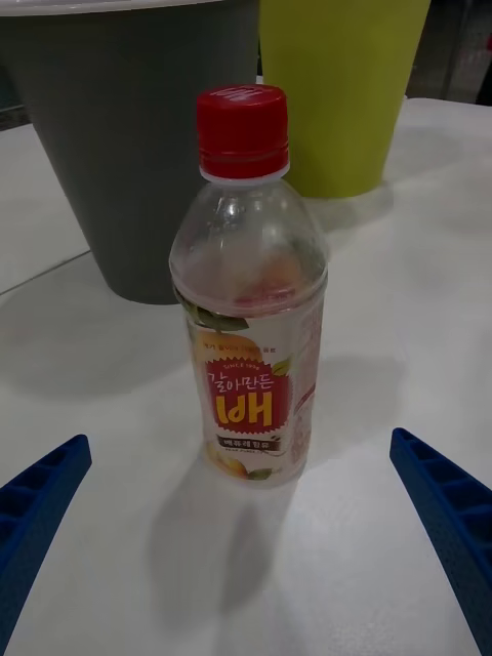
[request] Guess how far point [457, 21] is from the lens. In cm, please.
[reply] 252.3
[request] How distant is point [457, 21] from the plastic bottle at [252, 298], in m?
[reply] 3.343
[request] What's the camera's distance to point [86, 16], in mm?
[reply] 219
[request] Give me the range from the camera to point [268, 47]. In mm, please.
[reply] 462
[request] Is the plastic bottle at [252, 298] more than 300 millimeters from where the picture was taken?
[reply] no
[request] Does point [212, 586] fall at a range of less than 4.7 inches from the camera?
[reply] no
